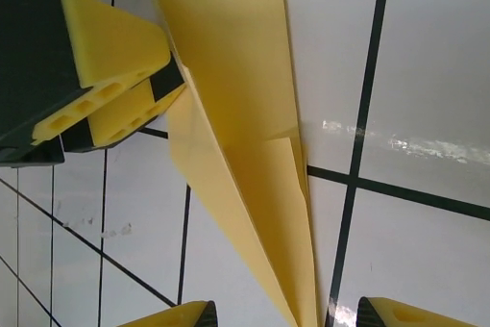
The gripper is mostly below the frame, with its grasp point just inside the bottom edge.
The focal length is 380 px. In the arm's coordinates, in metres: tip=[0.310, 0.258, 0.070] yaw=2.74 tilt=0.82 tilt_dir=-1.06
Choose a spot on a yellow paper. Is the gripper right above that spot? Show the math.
Yellow paper: pixel (233, 124)
Spot straight below the gripper: (390, 272)
Gap right in the image ≈ -0.073 m
Gap up in the image ≈ 0.060 m
Image right, in the arm's axes = (cos(yaw), sin(yaw)) = (cos(2.74), sin(2.74)) = (-0.920, 0.391)
Image up, in the arm's axes = (-sin(yaw), cos(yaw)) = (-0.391, -0.920)
Move = gap right × image right + gap up × image up = -0.073 × (-0.920, 0.391) + 0.060 × (-0.391, -0.920) = (0.044, -0.084) m
Target = tip + move = (0.310, 0.258) + (0.044, -0.084) = (0.354, 0.174) m
Length of the move = √(0.044² + (-0.084)²) = 0.095 m
Lined up (within 0.02 m)? 0.095 ≥ 0.02, so no
